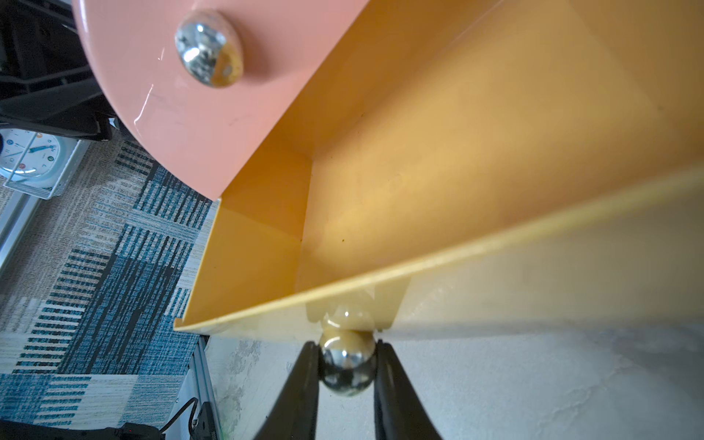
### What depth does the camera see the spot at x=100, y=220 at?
Depth: 54 centimeters.

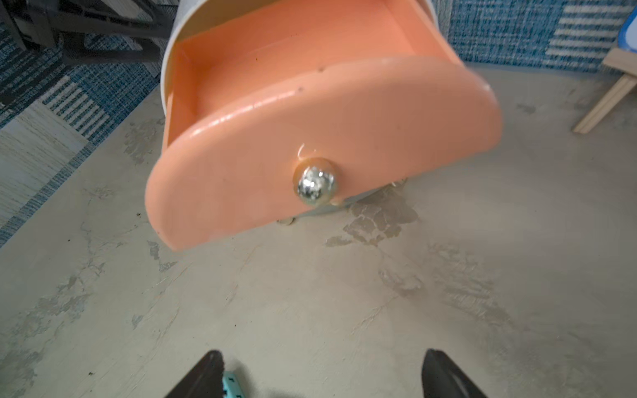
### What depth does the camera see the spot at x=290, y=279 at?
Depth: 34 centimeters.

